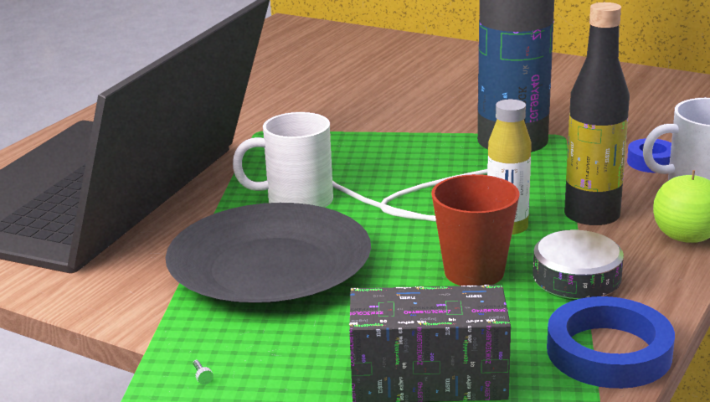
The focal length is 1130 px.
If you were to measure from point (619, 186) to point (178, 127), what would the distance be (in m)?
0.477

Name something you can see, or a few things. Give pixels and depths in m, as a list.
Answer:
- bolt (203,373): 0.964 m
- bottle (598,126): 1.154 m

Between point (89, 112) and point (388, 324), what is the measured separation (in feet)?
2.570

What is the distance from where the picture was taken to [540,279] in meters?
1.083

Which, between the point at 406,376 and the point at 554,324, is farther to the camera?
the point at 554,324

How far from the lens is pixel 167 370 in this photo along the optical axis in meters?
0.991

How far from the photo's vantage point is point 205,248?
1.168 m

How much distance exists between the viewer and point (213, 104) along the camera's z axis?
1.296 meters

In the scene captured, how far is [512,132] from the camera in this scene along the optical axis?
45.15 inches

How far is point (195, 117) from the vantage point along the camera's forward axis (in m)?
1.262

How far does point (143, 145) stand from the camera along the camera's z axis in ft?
3.818

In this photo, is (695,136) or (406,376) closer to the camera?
(406,376)

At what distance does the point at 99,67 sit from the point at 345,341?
10.109 feet

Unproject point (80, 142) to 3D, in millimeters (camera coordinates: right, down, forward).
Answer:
(-346, -73, 1427)

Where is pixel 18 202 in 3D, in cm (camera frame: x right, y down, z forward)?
(-38.2, 0.1, 127.9)

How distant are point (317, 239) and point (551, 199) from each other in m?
0.274

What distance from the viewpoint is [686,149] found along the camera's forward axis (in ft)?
4.092

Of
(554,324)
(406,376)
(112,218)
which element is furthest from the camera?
(112,218)
